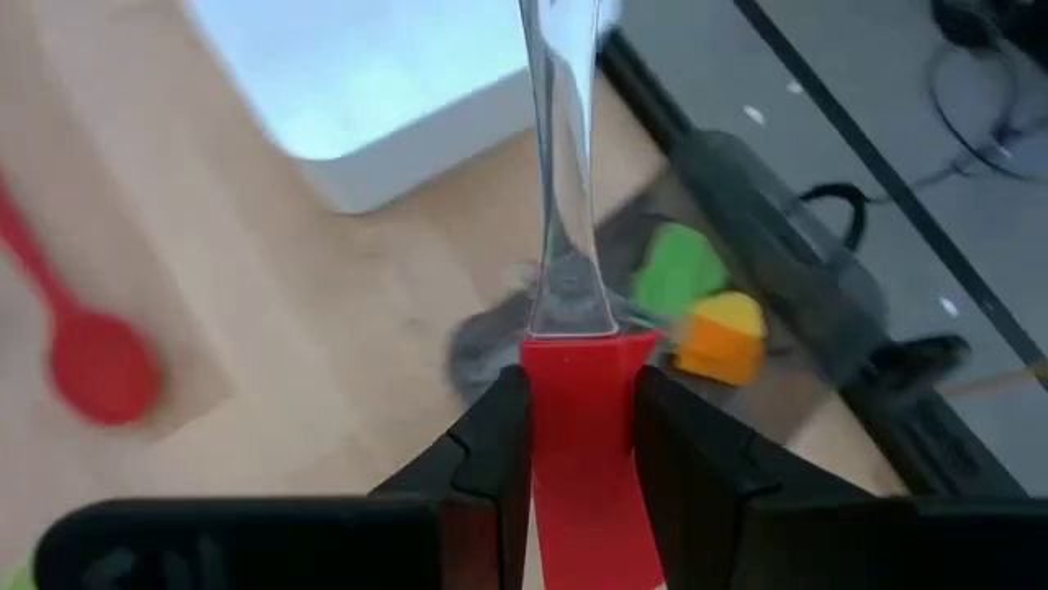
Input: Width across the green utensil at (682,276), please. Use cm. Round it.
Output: The estimated width of the green utensil at (682,276) is 5 cm.
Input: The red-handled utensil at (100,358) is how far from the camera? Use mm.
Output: The z-distance from the camera to the red-handled utensil at (100,358) is 263 mm.
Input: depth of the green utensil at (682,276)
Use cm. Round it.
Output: The green utensil at (682,276) sits 32 cm from the camera.
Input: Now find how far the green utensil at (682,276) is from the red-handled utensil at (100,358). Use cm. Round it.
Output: The distance of the red-handled utensil at (100,358) from the green utensil at (682,276) is about 32 cm.
